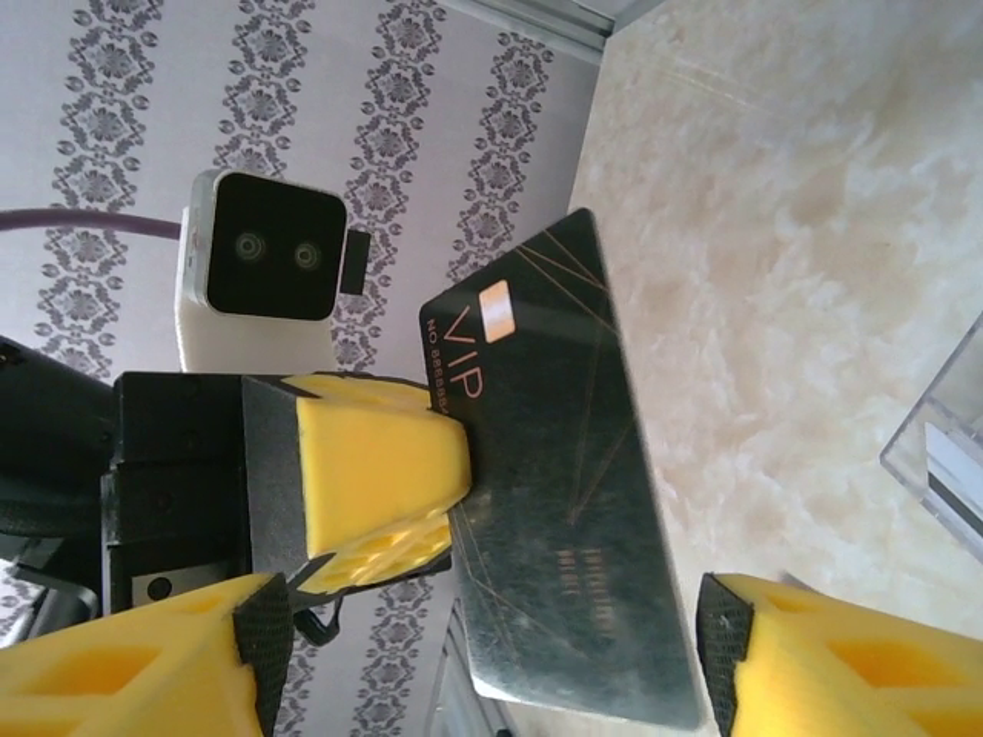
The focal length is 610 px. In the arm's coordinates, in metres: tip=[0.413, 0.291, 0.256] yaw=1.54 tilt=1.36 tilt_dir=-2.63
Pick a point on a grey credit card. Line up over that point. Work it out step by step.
Grey credit card: pixel (575, 628)
Going straight down, the gripper lands at: (617, 611)
Error right in the picture ≈ -0.011 m
Error up in the picture ≈ -0.001 m
Picture right, in the arm's axes = (cos(yaw), sin(yaw)) = (cos(1.54), sin(1.54)) = (0.031, 1.000)
Picture up, in the arm's axes = (-sin(yaw), cos(yaw)) = (-1.000, 0.031)
Move = error right × picture right + error up × picture up = -0.011 × (0.031, 1.000) + (-0.001) × (-1.000, 0.031) = (0.001, -0.011) m
New position = tip + move = (0.413, 0.291) + (0.001, -0.011) = (0.414, 0.280) m
Length of the move = √(0.001² + (-0.011)²) = 0.011 m
Lined up before the move (within 0.02 m)? 0.011 < 0.02, so yes
